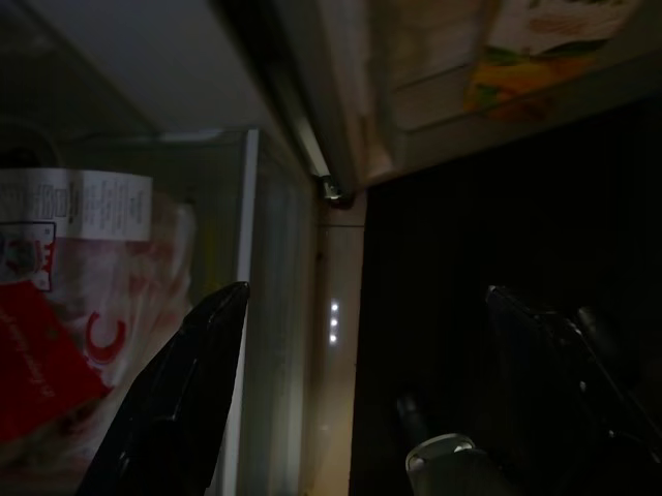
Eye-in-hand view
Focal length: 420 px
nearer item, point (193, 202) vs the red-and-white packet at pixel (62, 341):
the red-and-white packet at pixel (62, 341)
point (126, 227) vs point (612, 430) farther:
point (126, 227)
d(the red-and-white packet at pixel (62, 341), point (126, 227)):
80 mm
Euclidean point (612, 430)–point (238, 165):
353 mm
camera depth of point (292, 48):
298 mm
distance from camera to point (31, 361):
238 mm
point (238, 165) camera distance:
377 mm
